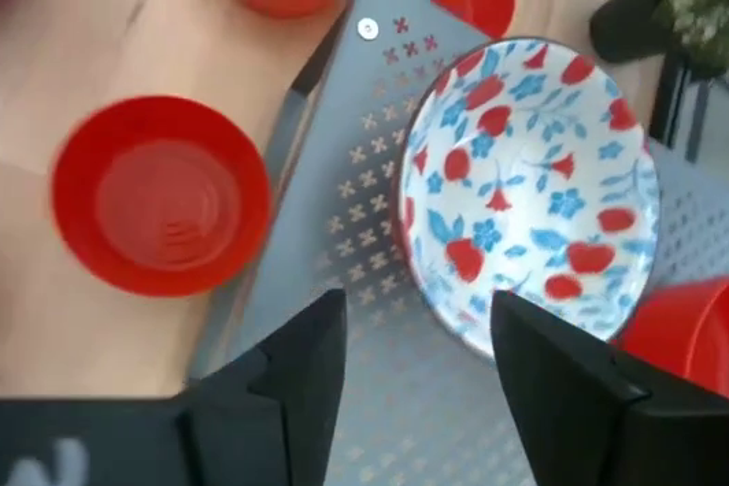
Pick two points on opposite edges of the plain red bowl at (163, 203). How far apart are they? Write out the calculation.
Physical size ≈ 12.1 cm
Opposite edges: (161, 96), (161, 295)
Size in pixels = 295 - 96 = 199 px
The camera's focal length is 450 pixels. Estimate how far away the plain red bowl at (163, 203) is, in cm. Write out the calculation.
Depth = focal length × physical size / size in pixels = 450 × 12.1 / 199 = 27.4 cm
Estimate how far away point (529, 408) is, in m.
0.087
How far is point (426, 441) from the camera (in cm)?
22.0
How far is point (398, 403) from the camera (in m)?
0.211
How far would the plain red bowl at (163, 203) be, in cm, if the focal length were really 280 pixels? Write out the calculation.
Depth = focal length × physical size / size in pixels = 280 × 12.1 / 199 = 17.0 cm
